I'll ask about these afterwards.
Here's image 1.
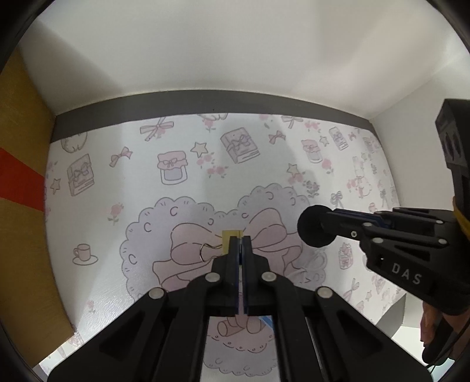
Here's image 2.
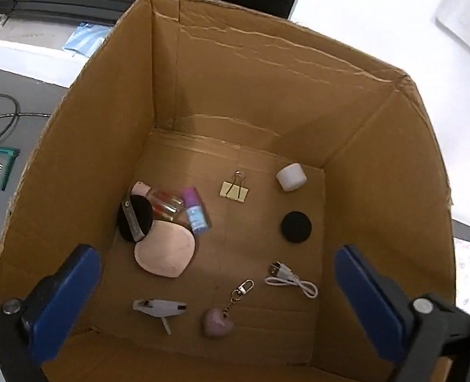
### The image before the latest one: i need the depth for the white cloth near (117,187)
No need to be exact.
The scene depth at the white cloth near (117,187) is 144mm.

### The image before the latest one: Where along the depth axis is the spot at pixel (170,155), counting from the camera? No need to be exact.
The distance between the lens and the spot at pixel (170,155) is 168mm.

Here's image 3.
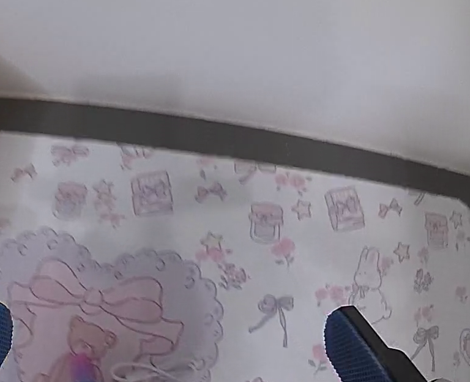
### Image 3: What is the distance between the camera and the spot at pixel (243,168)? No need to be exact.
Relative to the camera, the spot at pixel (243,168) sits at a depth of 348mm.

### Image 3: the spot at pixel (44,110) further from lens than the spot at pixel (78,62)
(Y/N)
Y.

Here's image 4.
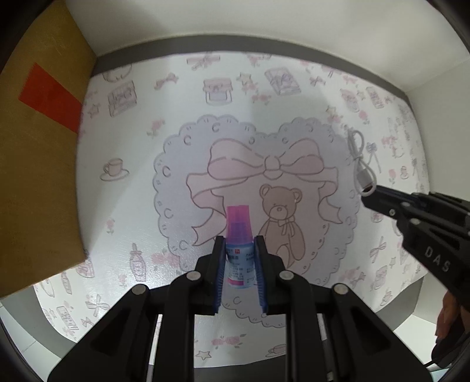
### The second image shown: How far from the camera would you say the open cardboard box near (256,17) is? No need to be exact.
The camera is separated from the open cardboard box near (256,17) by 203mm.

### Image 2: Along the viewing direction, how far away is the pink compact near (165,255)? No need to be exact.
The range from the camera to the pink compact near (165,255) is 283mm.

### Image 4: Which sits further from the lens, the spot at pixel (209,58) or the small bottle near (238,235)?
Between the small bottle near (238,235) and the spot at pixel (209,58), the one lying at greater depth is the spot at pixel (209,58).

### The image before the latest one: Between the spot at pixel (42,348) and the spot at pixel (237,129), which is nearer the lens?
Between the spot at pixel (237,129) and the spot at pixel (42,348), the one closer to the camera is the spot at pixel (42,348).

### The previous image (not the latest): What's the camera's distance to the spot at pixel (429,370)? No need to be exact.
The spot at pixel (429,370) is at a depth of 285mm.

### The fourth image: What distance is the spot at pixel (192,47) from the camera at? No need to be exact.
Along the camera's viewing axis, the spot at pixel (192,47) is 160mm out.

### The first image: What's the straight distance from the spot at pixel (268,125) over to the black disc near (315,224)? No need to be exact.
distance from the spot at pixel (268,125) to the black disc near (315,224) is roughly 135mm

